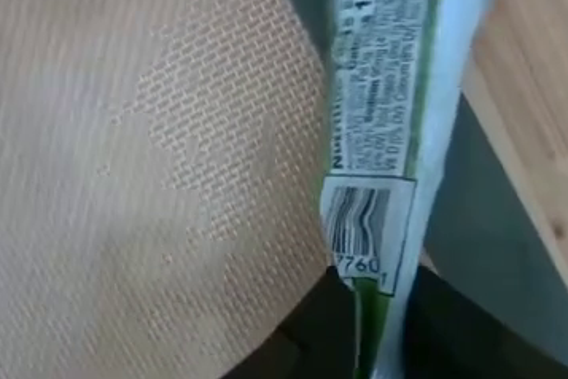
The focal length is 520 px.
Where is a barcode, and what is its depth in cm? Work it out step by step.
Location: (358, 204)
Edges: (352, 255), (360, 189)
Size in pixels = √((360 - 352)² + (255 - 189)²) = 66 px
Actual size ≈ 1.2 cm
Distance = focal length × actual size / size in pixels = 520 × 1.2 / 66 = 9.5 cm
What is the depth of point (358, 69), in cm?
9.6
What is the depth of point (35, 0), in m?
0.116
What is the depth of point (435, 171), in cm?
9.3
